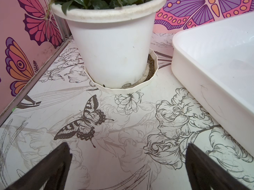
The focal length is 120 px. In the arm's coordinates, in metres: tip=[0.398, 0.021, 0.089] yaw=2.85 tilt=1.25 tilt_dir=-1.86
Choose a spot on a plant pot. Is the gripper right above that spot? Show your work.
Plant pot: at (111, 43)
Spot straight below the gripper: (129, 170)
Offset right in the image: about -0.021 m
Offset up in the image: about 0.109 m
Image right, in the arm's axes = (cos(yaw), sin(yaw)) = (cos(2.85), sin(2.85)) = (-0.958, 0.287)
Image up, in the arm's axes = (-sin(yaw), cos(yaw)) = (-0.287, -0.958)
Move = offset right * image right + offset up * image up = -0.021 * (-0.958, 0.287) + 0.109 * (-0.287, -0.958) = (-0.011, -0.110) m
New position = tip + move = (0.398, 0.021) + (-0.011, -0.110) = (0.387, -0.089) m
Distance to move = sqrt((-0.011)^2 + (-0.110)^2) = 0.111 m
Lined up (within 0.02 m)? 0.111 >= 0.02, so no
